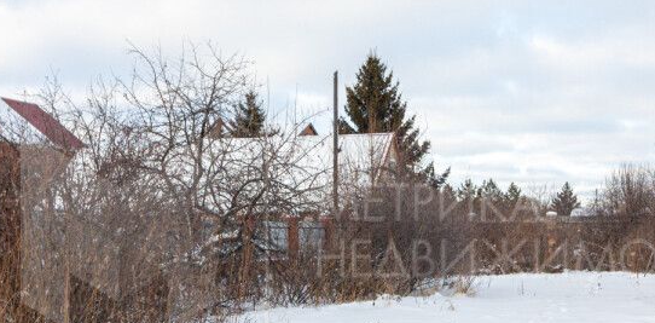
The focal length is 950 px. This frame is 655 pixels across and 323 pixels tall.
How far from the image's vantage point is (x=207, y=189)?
1352 cm

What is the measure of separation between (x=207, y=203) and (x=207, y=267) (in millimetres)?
2975

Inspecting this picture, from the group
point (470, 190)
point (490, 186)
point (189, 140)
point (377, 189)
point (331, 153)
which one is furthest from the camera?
point (490, 186)

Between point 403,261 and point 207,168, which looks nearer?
point 207,168

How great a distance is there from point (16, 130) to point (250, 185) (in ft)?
16.5

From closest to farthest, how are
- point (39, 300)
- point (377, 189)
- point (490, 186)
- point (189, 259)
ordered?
point (39, 300)
point (189, 259)
point (377, 189)
point (490, 186)

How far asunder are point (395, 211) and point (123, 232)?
7.49 m

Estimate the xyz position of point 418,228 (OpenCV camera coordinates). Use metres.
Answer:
(1.55, 1.12, 16.14)

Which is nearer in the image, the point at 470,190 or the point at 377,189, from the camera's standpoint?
the point at 377,189

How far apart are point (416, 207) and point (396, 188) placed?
0.46 m

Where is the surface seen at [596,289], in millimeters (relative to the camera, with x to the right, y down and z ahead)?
(5396, 2564, 18984)

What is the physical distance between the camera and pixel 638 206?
29.3 m

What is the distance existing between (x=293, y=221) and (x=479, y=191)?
15.7 metres

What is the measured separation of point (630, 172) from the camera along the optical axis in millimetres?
31136

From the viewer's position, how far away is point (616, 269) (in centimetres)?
2805

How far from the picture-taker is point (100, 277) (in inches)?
345

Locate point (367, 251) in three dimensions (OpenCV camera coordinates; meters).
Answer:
(0.67, 1.45, 15.64)

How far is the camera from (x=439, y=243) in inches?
648

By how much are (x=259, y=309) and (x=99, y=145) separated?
4677mm

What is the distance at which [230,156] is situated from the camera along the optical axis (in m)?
13.7

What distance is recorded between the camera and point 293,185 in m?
14.5

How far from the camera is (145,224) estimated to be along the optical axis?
30.5 feet

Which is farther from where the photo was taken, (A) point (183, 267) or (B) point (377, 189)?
(B) point (377, 189)
